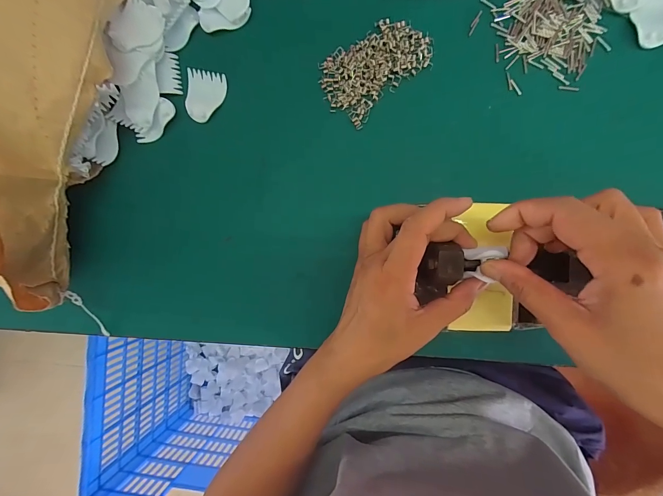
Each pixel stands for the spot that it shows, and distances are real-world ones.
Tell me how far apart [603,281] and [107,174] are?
40.5 cm

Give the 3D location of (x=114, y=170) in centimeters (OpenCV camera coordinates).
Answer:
(-21.8, -7.8, 32.1)

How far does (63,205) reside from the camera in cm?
29.1

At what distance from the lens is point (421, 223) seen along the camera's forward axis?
0.214 metres

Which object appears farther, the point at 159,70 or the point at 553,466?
the point at 159,70

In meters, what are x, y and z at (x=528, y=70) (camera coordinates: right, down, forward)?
(0.169, -0.153, 0.275)

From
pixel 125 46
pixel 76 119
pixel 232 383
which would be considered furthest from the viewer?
pixel 232 383

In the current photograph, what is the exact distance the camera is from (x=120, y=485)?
729mm

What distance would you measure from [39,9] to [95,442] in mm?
815

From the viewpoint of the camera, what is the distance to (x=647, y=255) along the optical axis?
6.25 inches

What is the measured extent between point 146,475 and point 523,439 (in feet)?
2.866

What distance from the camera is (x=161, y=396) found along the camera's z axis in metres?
0.910

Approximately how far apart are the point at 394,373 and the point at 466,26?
37.4cm

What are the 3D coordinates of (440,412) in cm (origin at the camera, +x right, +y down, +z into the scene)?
(11.1, 16.8, 32.5)

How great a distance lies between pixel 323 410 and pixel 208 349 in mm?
878

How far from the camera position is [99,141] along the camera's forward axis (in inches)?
11.95

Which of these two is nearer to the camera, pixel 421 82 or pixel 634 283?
pixel 634 283

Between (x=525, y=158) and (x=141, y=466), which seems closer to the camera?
(x=525, y=158)

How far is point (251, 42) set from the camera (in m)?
0.320

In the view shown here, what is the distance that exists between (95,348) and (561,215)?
2.749ft

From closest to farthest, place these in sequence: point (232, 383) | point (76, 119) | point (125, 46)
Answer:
point (76, 119), point (125, 46), point (232, 383)

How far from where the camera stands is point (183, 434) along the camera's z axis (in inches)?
37.08

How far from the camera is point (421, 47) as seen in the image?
11.20 inches
